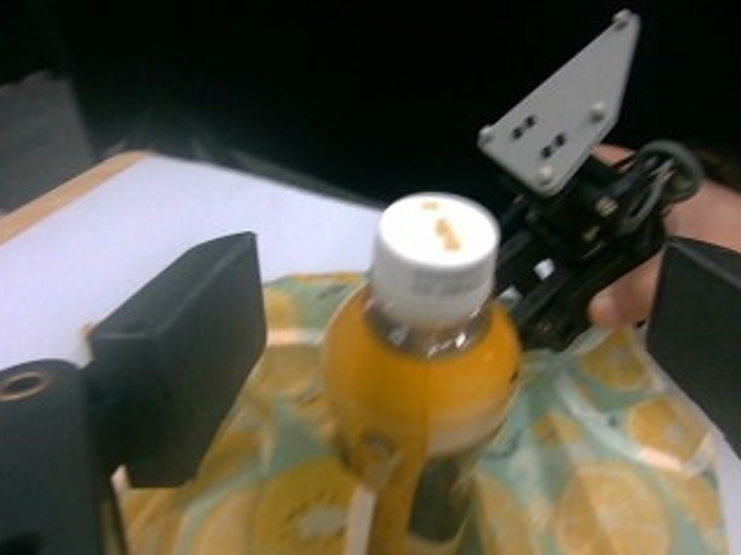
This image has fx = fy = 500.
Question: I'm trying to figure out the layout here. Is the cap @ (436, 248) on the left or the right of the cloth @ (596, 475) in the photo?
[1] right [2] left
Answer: 2

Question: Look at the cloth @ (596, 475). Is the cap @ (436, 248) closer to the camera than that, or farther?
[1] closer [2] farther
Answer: 1

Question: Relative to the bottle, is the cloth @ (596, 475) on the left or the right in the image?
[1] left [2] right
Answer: 2

